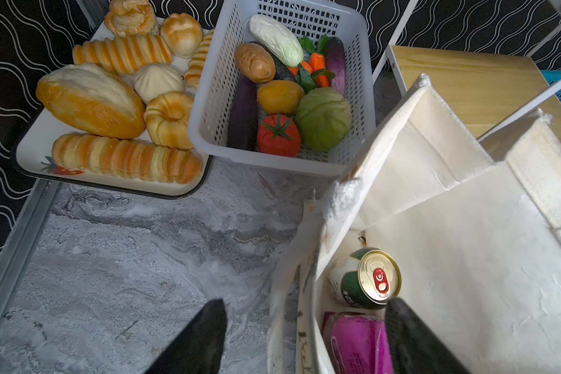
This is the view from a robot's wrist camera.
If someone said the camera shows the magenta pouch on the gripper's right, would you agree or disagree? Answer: Agree.
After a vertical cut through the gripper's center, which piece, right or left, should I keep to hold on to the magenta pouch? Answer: Right.
